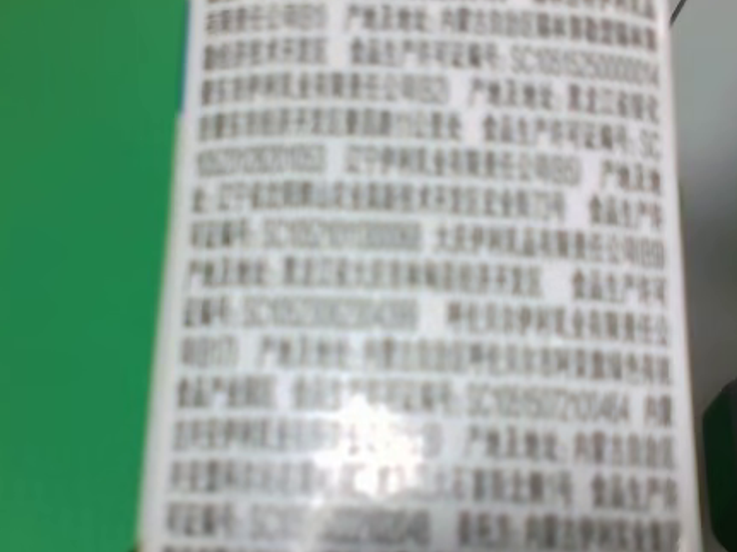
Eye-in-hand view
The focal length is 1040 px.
Q: The point at (725, 318) closer than 20 inches to the lens?
A: no
Q: What's the range from the camera to the point at (712, 243)?
A: 23.0 inches
Q: How far does the point at (705, 62) lie from the point of view of this shot?
A: 20.9 inches
